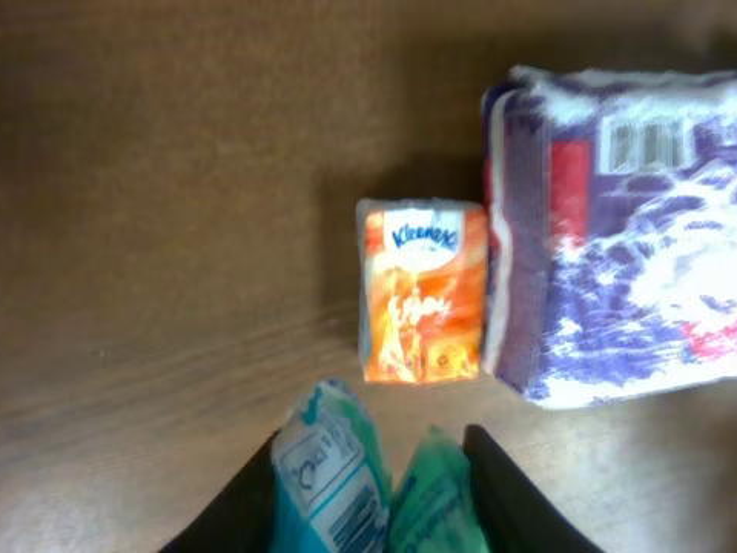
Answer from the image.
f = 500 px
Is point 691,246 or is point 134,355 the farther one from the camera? Point 134,355.
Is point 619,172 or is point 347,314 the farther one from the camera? Point 347,314.
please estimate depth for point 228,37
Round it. 8 inches.
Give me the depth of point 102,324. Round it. 8 inches.
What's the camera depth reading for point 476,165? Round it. 9 inches.
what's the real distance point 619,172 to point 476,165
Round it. 3 inches.
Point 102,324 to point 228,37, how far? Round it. 5 inches.
